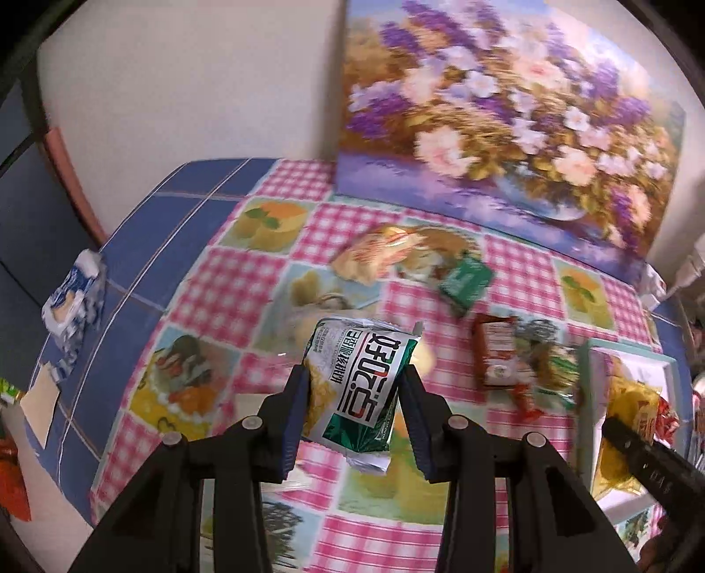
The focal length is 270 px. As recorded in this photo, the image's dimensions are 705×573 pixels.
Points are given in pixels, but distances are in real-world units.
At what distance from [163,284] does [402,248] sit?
32.1 cm

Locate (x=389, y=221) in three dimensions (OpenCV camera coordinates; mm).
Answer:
(53, -113, 364)

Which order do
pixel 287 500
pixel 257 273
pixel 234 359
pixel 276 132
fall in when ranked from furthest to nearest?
1. pixel 276 132
2. pixel 257 273
3. pixel 234 359
4. pixel 287 500

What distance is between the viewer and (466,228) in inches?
14.21

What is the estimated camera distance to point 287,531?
0.163 metres

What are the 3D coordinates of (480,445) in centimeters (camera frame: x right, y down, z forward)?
(3.7, 4.0, 6.3)

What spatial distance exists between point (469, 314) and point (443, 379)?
84mm

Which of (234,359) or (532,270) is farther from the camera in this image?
(532,270)

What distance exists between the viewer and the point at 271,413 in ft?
0.264

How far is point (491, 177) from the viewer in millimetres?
314

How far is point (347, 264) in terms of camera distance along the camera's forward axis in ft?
0.957

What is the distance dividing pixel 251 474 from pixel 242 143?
60.3 cm

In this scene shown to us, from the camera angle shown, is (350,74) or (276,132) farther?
(276,132)

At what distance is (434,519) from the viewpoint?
0.552ft

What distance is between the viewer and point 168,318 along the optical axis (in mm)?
278

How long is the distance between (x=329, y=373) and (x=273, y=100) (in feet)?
1.676

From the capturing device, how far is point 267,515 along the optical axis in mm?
170

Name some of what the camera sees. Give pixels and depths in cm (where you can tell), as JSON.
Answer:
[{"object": "yellow packet", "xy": [630, 414]}, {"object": "blue-and-white wrapper", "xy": [73, 304]}, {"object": "red-and-white packet", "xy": [496, 357], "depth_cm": 22.7}, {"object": "orange packet", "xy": [379, 256], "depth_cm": 28.3}, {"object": "flower painting", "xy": [507, 102], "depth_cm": 23.6}, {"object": "tray", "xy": [586, 397]}]
